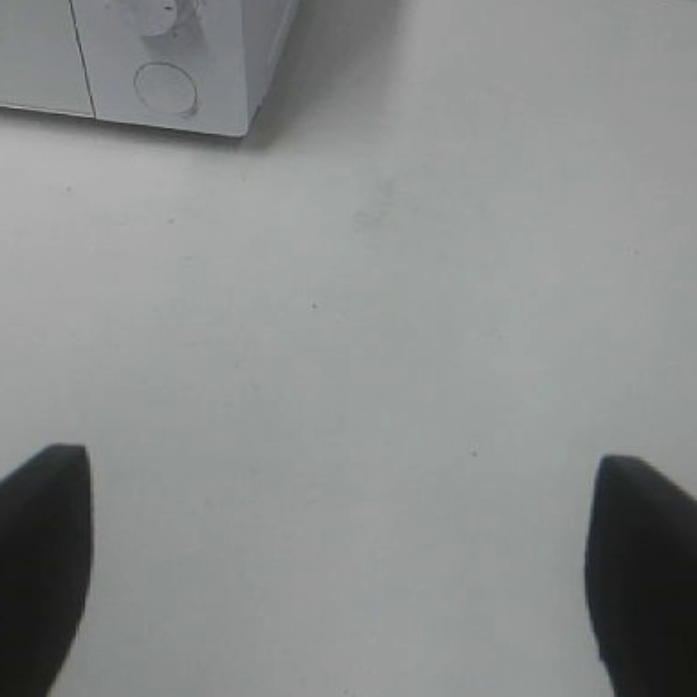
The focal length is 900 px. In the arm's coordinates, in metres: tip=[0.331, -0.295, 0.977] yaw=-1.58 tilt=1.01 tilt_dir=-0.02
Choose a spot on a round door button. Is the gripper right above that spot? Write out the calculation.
Round door button: pixel (163, 85)
Where the gripper would land: below the picture
Offset right in the picture ≈ -0.094 m
Offset up in the picture ≈ 0.349 m
Picture right, in the arm's axes = (cos(yaw), sin(yaw)) = (cos(-1.58), sin(-1.58)) = (-0.009, -1.000)
Picture up, in the arm's axes = (-sin(yaw), cos(yaw)) = (1.000, -0.009)
Move = offset right × picture right + offset up × picture up = -0.094 × (-0.009, -1.000) + 0.349 × (1.000, -0.009) = (0.350, 0.091) m
Target = tip + move = (0.331, -0.295) + (0.350, 0.091) = (0.681, -0.204) m
Distance to move = √(0.350² + 0.091²) = 0.362 m
Lined up (within 0.02 m)? 0.362 ≥ 0.02, so no
